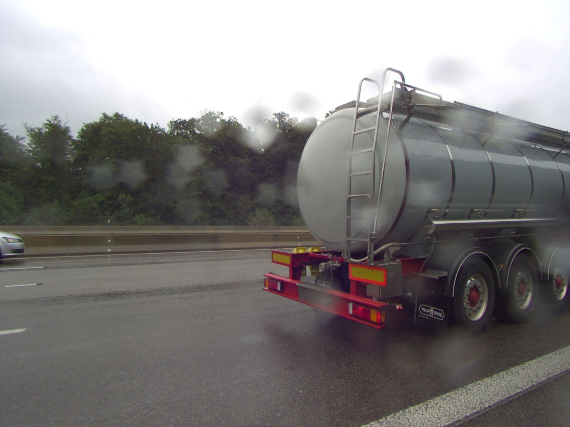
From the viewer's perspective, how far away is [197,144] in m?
68.0

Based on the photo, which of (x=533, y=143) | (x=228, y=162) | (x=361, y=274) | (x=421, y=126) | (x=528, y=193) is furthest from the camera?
(x=228, y=162)

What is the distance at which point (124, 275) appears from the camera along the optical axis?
8738 mm

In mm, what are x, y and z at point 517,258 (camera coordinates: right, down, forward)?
(3532, 665, 5562)

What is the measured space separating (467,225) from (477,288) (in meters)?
0.89

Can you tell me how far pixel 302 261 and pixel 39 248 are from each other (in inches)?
536

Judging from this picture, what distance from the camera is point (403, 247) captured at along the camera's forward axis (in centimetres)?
478

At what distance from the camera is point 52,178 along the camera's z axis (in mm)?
65443

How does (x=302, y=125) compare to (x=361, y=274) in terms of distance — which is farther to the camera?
(x=302, y=125)

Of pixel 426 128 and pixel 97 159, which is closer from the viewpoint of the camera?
pixel 426 128

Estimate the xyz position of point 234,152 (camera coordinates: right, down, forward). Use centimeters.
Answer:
(-1122, -1303, 7780)

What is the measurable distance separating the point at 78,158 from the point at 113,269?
2629 inches

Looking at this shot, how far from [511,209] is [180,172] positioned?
208 feet

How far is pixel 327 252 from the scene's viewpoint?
15.6ft

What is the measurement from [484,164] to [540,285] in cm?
220

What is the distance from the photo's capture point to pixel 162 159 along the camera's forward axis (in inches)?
2660

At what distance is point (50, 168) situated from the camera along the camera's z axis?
212 feet

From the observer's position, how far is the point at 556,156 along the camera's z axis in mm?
7705

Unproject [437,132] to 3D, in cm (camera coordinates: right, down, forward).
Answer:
(214, -110, 509)

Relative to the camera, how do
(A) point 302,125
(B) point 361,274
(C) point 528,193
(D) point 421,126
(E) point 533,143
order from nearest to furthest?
(B) point 361,274
(D) point 421,126
(A) point 302,125
(C) point 528,193
(E) point 533,143

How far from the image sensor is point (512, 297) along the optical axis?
5445 millimetres

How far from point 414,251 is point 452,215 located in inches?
36.9

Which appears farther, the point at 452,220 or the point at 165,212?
the point at 165,212
